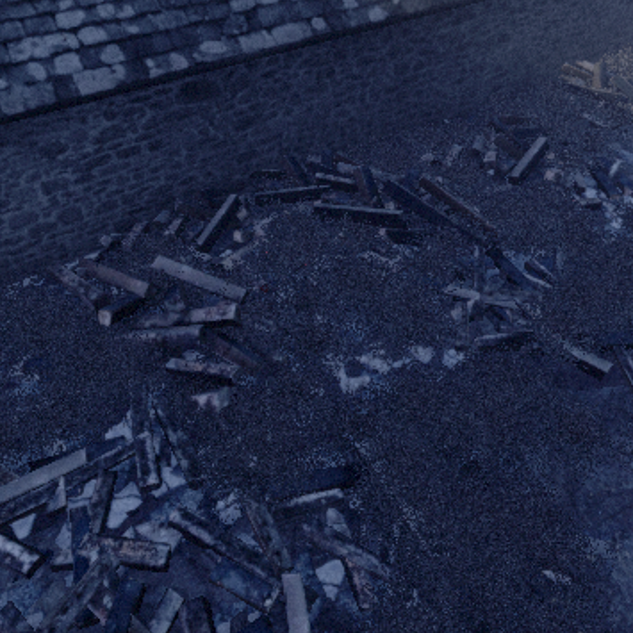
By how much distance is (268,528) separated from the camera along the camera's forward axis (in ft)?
21.0

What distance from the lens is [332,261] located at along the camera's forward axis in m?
8.74

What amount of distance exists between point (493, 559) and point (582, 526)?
49.3 inches

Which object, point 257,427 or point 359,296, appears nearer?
point 257,427

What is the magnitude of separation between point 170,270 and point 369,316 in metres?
3.03

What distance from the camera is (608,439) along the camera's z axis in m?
6.95

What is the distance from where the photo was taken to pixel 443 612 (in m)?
5.79

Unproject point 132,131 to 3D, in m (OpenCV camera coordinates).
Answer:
(-2.76, -2.83, 8.36)

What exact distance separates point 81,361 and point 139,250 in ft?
7.21

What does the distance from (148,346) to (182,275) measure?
4.20ft

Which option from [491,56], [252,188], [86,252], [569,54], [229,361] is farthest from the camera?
[569,54]

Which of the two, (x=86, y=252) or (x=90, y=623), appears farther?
(x=86, y=252)

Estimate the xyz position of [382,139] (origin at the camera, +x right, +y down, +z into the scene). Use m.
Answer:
(1.37, -3.66, 11.21)

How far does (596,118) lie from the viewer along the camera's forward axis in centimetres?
1191

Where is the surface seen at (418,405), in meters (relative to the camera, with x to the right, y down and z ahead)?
(1.27, 1.03, 7.26)

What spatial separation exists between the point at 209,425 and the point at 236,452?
0.65 m

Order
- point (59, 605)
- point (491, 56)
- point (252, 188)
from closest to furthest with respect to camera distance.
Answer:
1. point (59, 605)
2. point (252, 188)
3. point (491, 56)

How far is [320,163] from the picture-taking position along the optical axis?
10517 mm

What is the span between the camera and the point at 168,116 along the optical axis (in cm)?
850

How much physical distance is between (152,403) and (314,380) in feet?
6.75

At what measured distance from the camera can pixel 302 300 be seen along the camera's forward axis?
8370 mm

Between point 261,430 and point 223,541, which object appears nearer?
point 223,541

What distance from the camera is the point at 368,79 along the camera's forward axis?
10.1 metres
